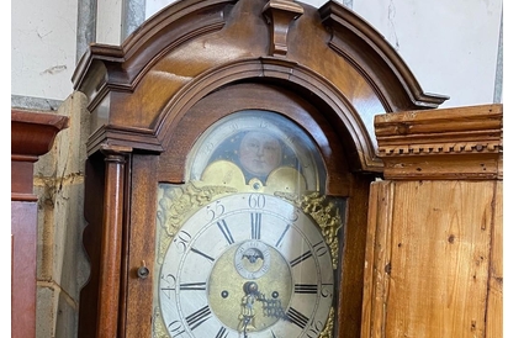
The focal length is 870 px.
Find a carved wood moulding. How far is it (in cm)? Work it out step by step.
Pixel: (247, 54)
Endpoints: (73, 77), (439, 95)
Size in the image = sqrt((439 - 73)^2 + (95 - 77)^2) = 366 px
Real size: about 59.7 cm
Depth = focal length * real size / size in the image = 870 * 59.7 / 366 = 141.9 cm
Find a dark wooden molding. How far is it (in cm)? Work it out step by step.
Pixel: (375, 58)
Endpoints: (322, 6), (430, 107)
Size in the image = sqrt((430 - 322)^2 + (107 - 6)^2) = 148 px
Real size: about 25.2 cm
Depth = focal length * real size / size in the image = 870 * 25.2 / 148 = 148.1 cm
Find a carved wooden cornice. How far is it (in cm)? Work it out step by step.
Pixel: (442, 143)
Endpoints: (377, 146), (502, 141)
Size in the image = sqrt((502 - 377)^2 + (146 - 141)^2) = 125 px
Real size: about 18.0 cm
Depth = focal length * real size / size in the image = 870 * 18.0 / 125 = 125.3 cm
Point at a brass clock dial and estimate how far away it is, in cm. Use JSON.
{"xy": [245, 262], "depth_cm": 145.1}
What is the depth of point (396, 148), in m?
1.31
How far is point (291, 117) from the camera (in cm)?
146.9
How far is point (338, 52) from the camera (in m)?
1.47
